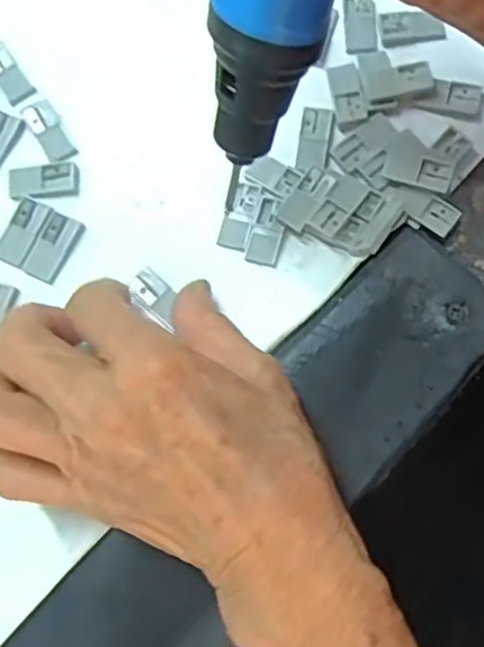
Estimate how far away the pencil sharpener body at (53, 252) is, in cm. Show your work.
Edge pixels: (69, 217), (35, 278)
Real size ≈ 2.8 cm
Apparent size = √((69 - 35)² + (278 - 217)²) = 70 px
Focal length ≈ 700 px
Depth = focal length · real size / apparent size = 700 · 2.8 / 70 = 28.0 cm
